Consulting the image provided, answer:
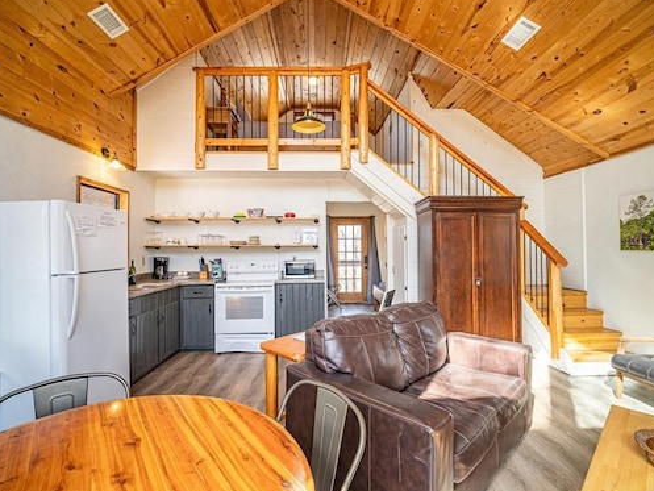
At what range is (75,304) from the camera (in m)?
2.18

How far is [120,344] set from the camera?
2679mm

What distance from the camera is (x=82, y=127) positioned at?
3.30 m

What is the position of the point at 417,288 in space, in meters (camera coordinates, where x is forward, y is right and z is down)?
(4.28, 1.17, 0.56)

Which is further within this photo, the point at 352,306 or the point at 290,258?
the point at 352,306

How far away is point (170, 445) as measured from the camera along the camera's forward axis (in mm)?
1050

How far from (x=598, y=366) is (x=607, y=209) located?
188 cm

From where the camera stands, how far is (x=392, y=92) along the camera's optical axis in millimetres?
6149

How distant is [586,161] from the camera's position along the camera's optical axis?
4355 millimetres

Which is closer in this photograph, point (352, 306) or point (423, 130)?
point (423, 130)

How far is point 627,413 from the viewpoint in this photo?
6.16 ft

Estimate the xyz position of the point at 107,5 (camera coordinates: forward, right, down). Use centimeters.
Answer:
(274, -183, -199)

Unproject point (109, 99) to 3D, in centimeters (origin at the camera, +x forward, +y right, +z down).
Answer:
(377, -249, -167)

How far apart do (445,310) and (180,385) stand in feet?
9.26

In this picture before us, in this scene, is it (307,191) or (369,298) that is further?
(369,298)

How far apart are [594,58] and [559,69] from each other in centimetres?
27

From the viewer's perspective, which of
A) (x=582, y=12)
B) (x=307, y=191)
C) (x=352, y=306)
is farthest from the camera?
(x=352, y=306)

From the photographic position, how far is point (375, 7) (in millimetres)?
3378

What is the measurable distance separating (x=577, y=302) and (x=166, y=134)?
5.77 metres

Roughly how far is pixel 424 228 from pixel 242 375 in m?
2.61

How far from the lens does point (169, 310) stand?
4115 millimetres

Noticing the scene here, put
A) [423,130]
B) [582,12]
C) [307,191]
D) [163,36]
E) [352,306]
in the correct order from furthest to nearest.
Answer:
[352,306] > [307,191] > [423,130] > [163,36] > [582,12]

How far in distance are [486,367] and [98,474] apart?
2.32 metres
